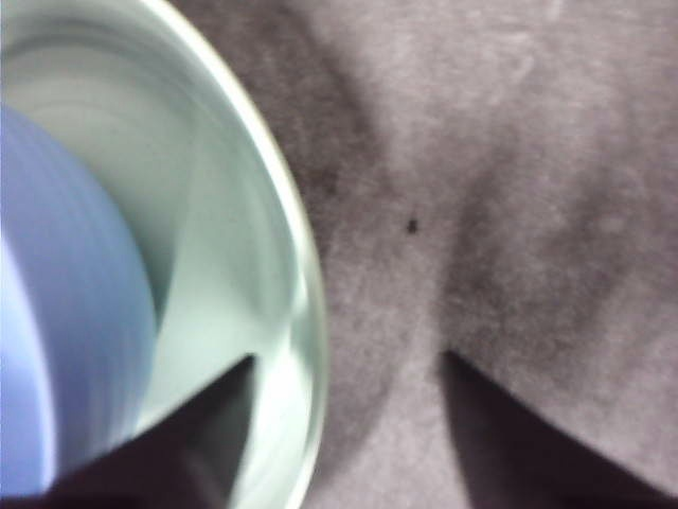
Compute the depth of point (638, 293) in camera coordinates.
~10.6 cm.

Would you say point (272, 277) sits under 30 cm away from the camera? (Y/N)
Y.

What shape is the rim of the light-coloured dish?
The visible part of the rim is a smooth curve.

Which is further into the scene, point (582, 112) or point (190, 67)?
Point (190, 67).

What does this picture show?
It is a blurry close-up of a pale green dish with a blue rounded object in it, on a mottled grey-brown surface, with dark gripper fingers at the bottom.

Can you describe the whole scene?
A pale green dish holding a smooth blue object takes up the left side and is cut off by the edge of the view. The rest is a mottled grey-brown surface with a small dark speck on it. Two dark, blurry gripper fingers reach in from the bottom, one overlapping the dish and the other over the surface.

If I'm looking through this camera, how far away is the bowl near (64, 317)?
~8.8 cm.

